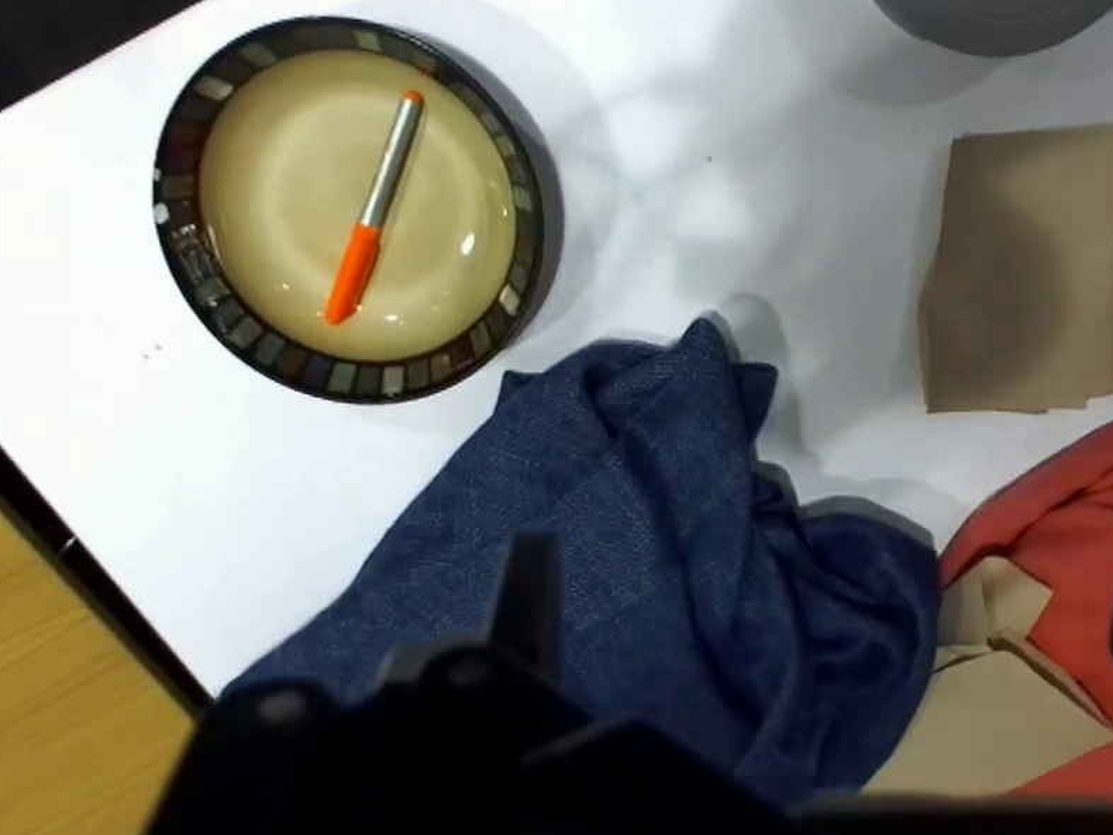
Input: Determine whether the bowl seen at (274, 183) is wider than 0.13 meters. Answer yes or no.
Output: Yes.
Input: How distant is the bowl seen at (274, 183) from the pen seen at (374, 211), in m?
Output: 0.06 meters.
